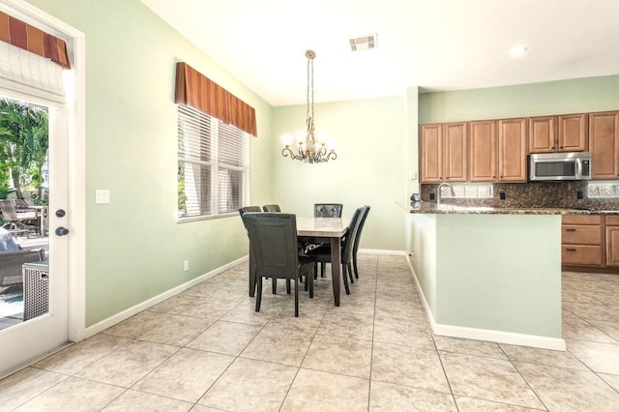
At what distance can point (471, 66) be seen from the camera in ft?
12.7

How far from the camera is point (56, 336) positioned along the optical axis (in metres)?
1.99

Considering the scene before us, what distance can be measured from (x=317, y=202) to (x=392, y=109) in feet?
7.22

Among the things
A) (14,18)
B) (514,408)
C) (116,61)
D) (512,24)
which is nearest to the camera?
(514,408)

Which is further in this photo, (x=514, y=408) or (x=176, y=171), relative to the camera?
(x=176, y=171)

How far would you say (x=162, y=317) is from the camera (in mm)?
2484

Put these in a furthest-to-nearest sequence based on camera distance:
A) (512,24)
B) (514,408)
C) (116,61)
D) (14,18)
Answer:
(512,24)
(116,61)
(14,18)
(514,408)

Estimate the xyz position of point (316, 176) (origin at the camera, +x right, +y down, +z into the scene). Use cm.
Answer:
(14, -58, 541)

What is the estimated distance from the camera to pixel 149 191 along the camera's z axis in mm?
2746

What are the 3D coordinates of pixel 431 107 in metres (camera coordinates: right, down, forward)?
(2.17, -1.74, 4.86)

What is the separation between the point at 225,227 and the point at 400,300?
2.59 meters

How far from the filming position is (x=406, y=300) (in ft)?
9.52

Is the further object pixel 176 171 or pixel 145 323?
pixel 176 171

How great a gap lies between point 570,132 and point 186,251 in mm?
5732

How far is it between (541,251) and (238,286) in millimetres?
2948

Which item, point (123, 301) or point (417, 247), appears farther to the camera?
point (417, 247)

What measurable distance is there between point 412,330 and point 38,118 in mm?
3205

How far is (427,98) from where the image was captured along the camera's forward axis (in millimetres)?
4867

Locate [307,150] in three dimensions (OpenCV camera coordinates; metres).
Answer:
(-0.03, -0.72, 3.57)

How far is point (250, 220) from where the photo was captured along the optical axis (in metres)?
2.48

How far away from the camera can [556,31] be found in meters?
3.03

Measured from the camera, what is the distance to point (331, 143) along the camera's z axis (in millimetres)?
3566

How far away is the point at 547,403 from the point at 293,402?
134 cm
